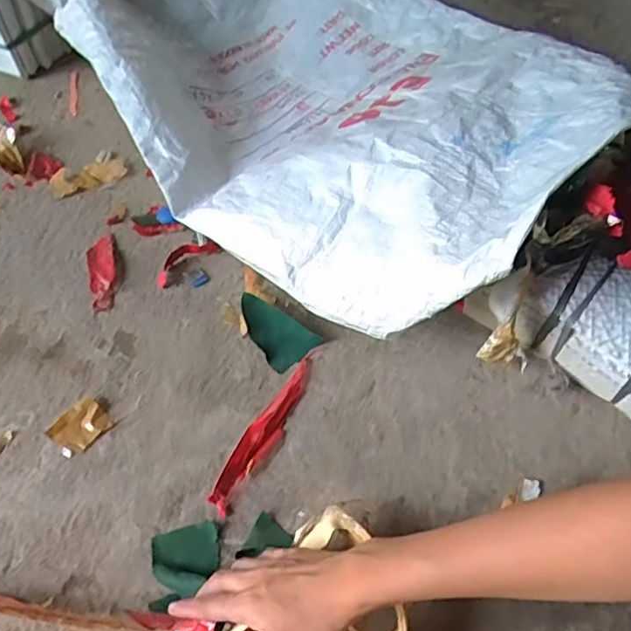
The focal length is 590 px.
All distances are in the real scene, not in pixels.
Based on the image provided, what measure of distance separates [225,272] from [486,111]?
12.78 inches

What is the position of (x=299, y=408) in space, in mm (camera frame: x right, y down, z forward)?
(-15, 90, 578)

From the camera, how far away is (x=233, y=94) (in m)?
0.82

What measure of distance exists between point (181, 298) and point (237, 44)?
481 millimetres

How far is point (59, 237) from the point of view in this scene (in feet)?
2.23

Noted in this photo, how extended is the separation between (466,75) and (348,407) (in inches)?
14.89

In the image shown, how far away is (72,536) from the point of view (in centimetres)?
50.6

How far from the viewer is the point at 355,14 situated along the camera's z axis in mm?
871

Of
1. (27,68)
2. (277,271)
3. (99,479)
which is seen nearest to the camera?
(99,479)

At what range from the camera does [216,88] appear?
0.81m

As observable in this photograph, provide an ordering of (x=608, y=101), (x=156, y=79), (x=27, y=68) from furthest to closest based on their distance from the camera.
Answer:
(x=27, y=68) > (x=156, y=79) > (x=608, y=101)

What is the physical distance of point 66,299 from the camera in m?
0.63

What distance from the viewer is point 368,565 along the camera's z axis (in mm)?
374

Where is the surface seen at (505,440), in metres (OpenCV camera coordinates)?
(0.185, 0.121, 0.572)

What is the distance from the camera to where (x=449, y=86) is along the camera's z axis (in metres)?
0.62

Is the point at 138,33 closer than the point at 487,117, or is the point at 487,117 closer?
the point at 487,117

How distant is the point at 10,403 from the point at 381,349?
1.204ft

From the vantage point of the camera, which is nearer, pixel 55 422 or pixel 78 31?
pixel 55 422

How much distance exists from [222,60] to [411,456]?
639 millimetres

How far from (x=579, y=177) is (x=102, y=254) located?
0.49 meters

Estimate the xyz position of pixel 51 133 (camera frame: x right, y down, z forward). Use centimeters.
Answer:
(-34.3, -23.7, 76.9)

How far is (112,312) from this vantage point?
625 millimetres
